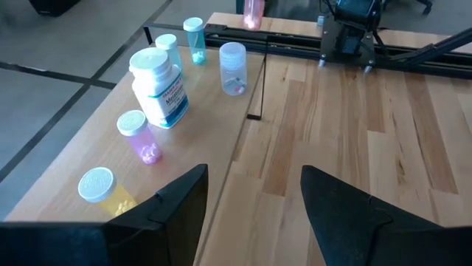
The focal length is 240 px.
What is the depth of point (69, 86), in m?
1.830
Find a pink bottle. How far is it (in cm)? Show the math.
Position in the image: (131, 124)
Opposite edges: (130, 142), (151, 132)
Apparent size = √((151 - 130)² + (142 - 132)²) = 23 px
Physical size ≈ 2.1 cm
Distance from the camera = focal length · physical size / apparent size = 240 · 2.1 / 23 = 21.9 cm
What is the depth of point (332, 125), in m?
0.465
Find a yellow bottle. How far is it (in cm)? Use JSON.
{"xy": [100, 191], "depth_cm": 17.8}
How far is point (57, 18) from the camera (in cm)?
247.3
